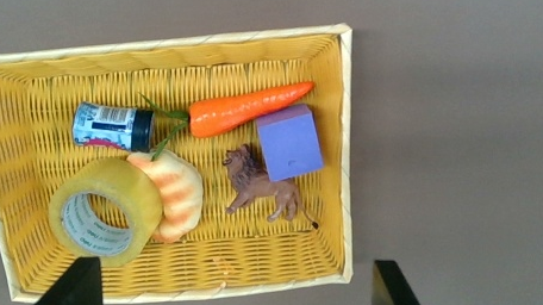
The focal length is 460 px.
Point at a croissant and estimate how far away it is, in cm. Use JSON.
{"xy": [178, 179], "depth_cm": 51.4}
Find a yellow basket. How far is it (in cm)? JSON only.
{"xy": [19, 98], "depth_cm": 50.5}
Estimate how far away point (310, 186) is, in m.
0.547
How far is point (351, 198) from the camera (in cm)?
56.8
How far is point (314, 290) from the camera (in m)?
0.597
